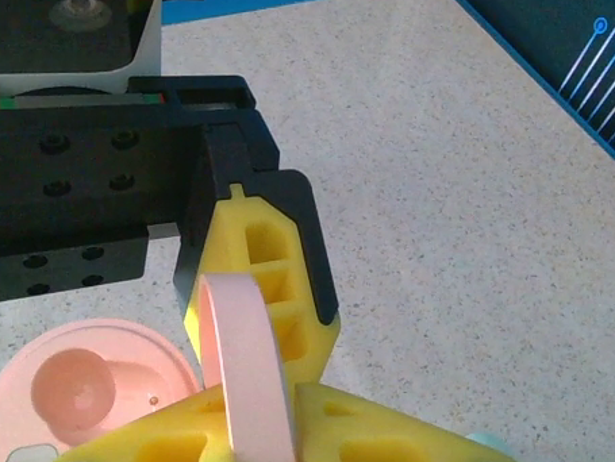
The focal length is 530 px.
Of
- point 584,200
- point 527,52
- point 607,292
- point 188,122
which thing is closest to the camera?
point 188,122

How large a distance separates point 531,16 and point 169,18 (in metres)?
0.480

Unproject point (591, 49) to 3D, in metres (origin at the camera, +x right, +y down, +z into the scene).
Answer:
(0.329, -0.211, 0.626)

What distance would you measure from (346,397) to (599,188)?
1.913 feet

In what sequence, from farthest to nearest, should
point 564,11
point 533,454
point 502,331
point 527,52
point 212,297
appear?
point 527,52, point 564,11, point 502,331, point 533,454, point 212,297

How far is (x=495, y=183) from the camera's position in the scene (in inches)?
22.36

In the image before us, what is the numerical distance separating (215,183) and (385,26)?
2.179 feet

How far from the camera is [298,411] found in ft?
0.256

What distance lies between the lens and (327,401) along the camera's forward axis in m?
0.082

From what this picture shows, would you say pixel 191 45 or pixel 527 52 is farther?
pixel 527 52

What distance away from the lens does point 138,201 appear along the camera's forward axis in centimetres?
14.4

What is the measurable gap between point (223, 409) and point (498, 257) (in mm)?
475

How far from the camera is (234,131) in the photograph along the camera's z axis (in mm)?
137

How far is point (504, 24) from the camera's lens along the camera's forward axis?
0.740 metres

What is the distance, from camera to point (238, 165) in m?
0.131

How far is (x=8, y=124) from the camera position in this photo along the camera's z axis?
0.368 ft

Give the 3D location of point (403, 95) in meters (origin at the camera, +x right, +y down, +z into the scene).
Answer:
(0.114, -0.163, 0.639)

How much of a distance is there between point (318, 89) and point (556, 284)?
33.4 cm

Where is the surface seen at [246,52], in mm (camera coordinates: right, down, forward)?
(-78, -229, 666)

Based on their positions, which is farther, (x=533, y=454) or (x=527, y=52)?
(x=527, y=52)

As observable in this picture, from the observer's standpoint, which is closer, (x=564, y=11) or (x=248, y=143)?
(x=248, y=143)

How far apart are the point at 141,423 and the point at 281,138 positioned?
52.3 centimetres

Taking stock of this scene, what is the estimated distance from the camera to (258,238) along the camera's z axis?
128 millimetres
